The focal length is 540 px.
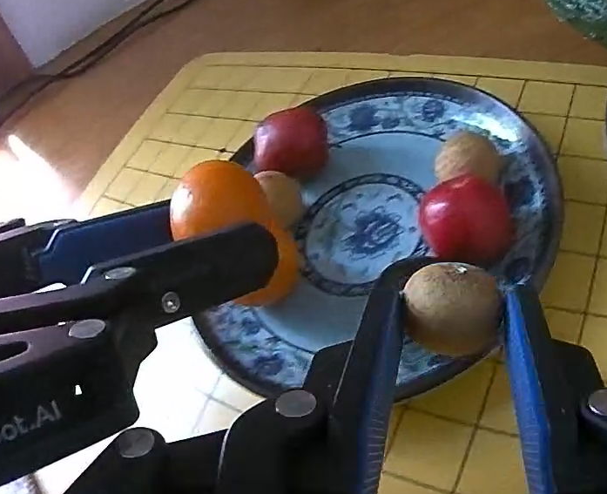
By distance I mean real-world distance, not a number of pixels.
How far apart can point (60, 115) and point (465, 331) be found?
40.1cm

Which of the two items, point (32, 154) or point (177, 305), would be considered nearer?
point (177, 305)

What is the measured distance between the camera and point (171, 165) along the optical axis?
28.8 centimetres

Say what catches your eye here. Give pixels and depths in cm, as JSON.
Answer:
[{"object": "brown kiwi", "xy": [453, 307], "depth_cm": 11.2}]

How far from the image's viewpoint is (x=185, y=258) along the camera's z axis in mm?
128

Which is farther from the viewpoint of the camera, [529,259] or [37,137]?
[37,137]

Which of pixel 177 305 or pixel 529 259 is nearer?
pixel 177 305

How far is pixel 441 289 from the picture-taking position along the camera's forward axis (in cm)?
11.4

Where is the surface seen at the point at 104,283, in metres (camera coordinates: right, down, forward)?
(-0.044, 0.009, 0.111)

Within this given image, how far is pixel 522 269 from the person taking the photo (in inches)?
6.33

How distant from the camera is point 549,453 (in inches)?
2.67

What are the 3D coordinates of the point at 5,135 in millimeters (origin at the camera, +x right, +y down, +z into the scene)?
(-287, -87, 440)

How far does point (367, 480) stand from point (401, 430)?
0.296ft

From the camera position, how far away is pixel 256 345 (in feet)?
0.627

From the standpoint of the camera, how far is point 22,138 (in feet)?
1.370

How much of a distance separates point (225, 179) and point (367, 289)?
65 millimetres

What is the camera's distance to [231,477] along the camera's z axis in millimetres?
69

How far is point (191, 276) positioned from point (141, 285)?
0.048 ft
